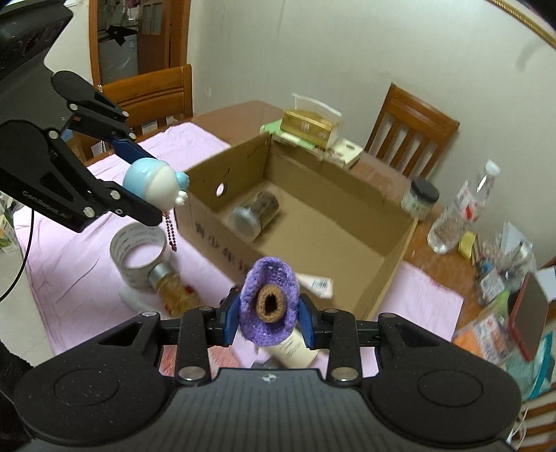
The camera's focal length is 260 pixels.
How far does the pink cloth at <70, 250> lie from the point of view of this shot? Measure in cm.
About 32.6 centimeters.
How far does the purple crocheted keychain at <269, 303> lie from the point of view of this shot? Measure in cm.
About 12.8 centimeters.
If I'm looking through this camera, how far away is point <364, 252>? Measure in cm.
About 42.4 centimeters.
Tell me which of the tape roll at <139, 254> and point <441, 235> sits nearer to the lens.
The tape roll at <139, 254>.
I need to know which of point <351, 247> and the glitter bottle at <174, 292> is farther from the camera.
Point <351, 247>.
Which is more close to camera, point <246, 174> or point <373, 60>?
Point <246, 174>.
